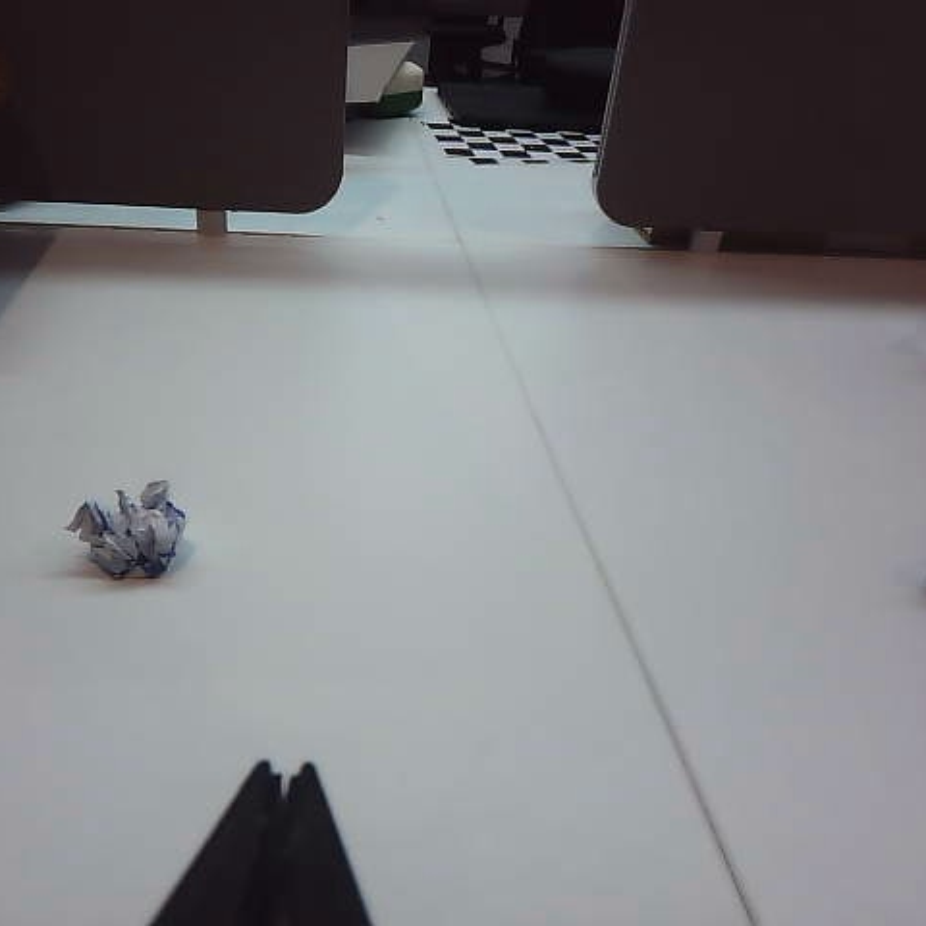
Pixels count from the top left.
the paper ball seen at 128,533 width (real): 4 cm
